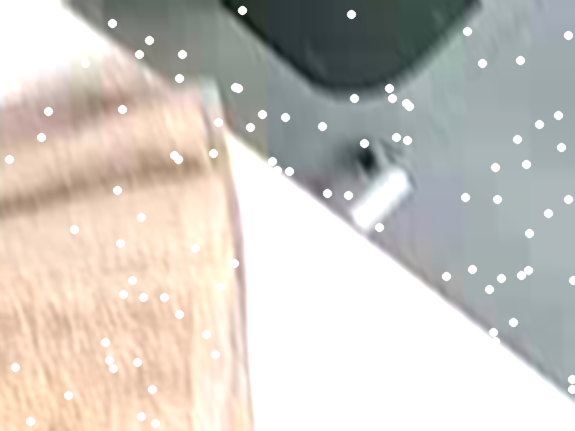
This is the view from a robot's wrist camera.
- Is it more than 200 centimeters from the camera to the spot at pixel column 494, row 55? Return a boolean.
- False
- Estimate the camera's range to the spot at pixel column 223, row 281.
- Approx. 22.0 centimeters.
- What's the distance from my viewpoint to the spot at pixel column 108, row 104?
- Approx. 20.3 centimeters.
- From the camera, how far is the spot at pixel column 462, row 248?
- Approx. 131.1 centimeters.
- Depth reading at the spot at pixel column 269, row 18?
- Approx. 69.7 centimeters.
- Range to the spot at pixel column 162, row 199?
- Approx. 20.6 centimeters.
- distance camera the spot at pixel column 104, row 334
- Approx. 21.9 centimeters.
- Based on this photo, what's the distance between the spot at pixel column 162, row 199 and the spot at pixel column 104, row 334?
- Approx. 4.0 centimeters.
